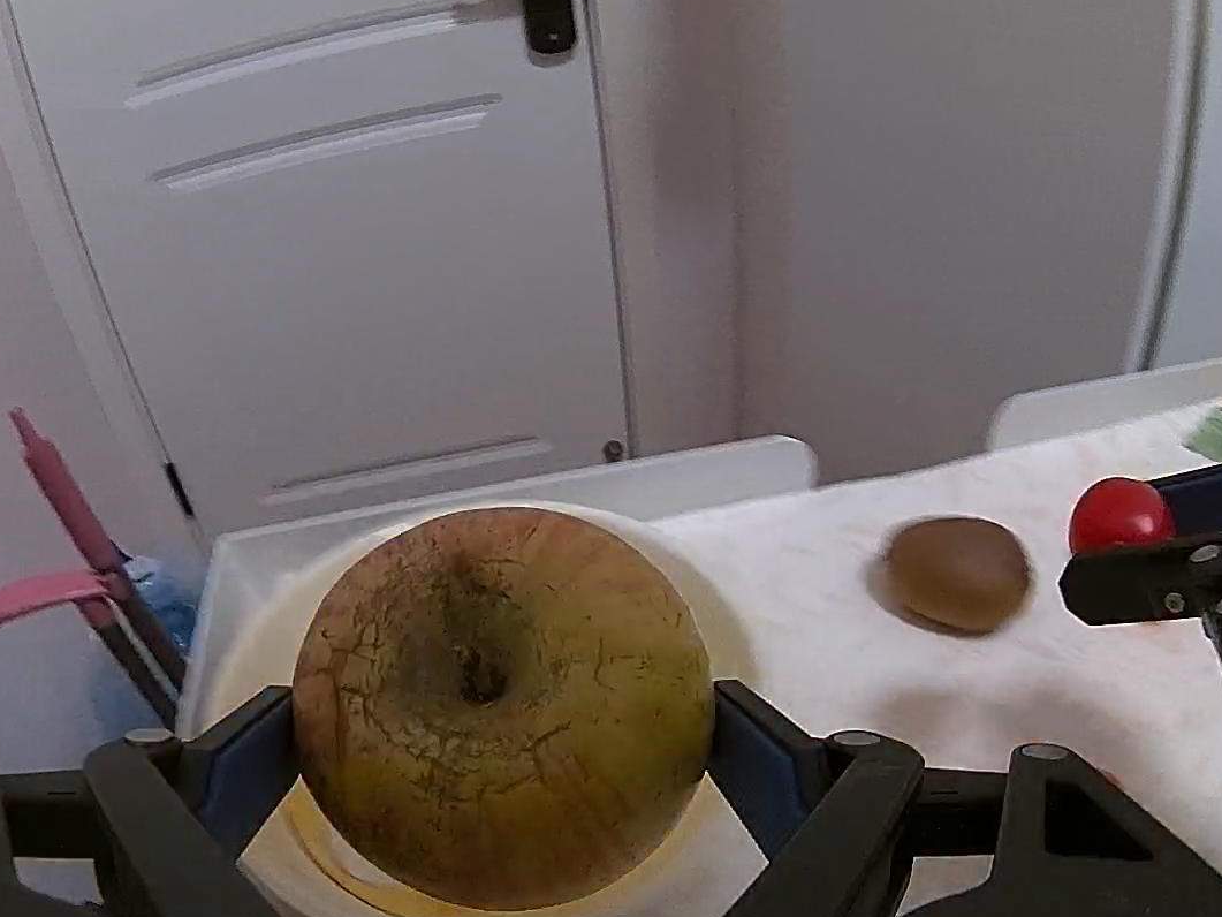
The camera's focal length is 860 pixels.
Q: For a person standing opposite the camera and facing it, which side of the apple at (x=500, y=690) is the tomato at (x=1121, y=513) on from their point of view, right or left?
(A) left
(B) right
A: (A) left
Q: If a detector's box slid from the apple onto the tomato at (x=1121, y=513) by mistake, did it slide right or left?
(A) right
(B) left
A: (A) right
